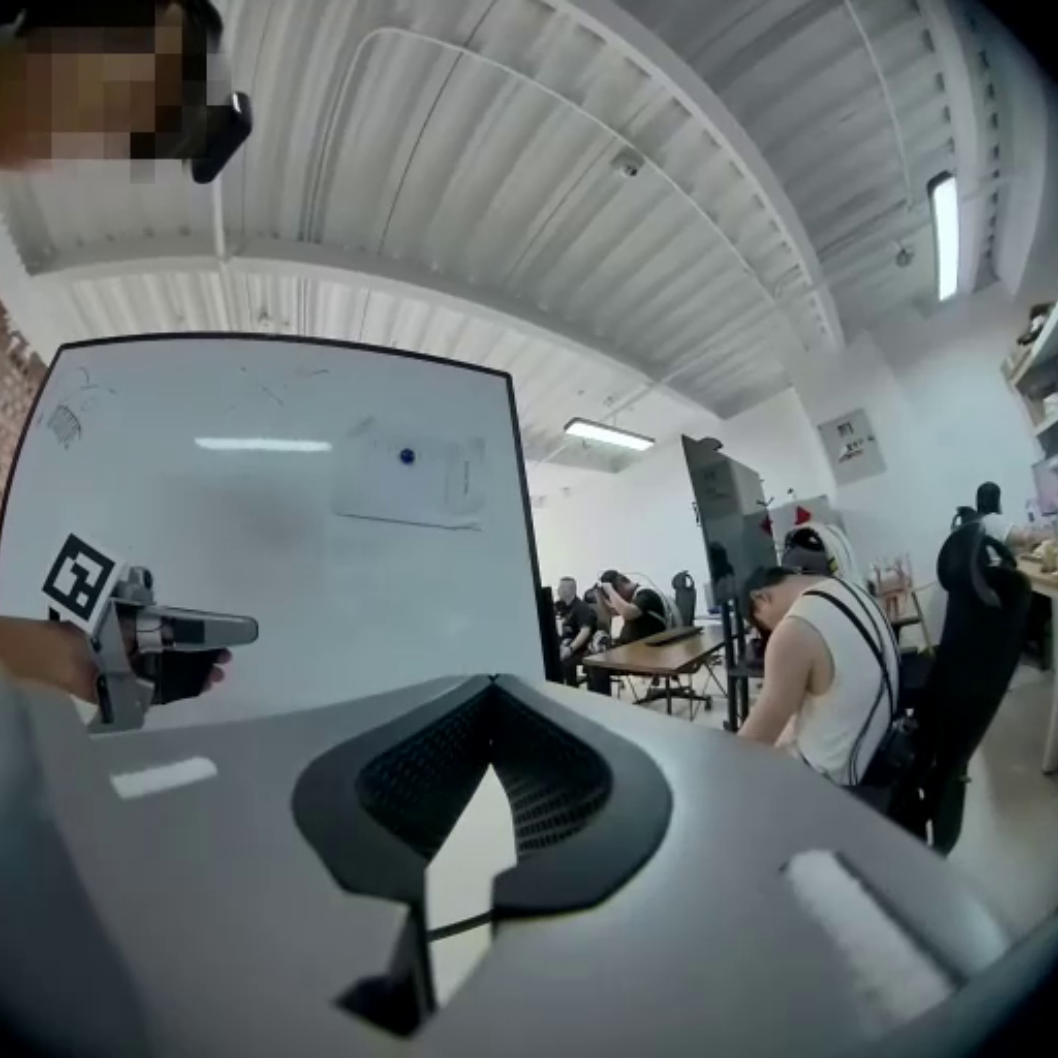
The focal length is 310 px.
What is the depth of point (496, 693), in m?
0.096
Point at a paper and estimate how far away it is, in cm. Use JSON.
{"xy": [395, 476], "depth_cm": 59.5}
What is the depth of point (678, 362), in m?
2.256
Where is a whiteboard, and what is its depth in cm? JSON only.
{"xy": [271, 476], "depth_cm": 48.9}
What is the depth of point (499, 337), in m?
2.030
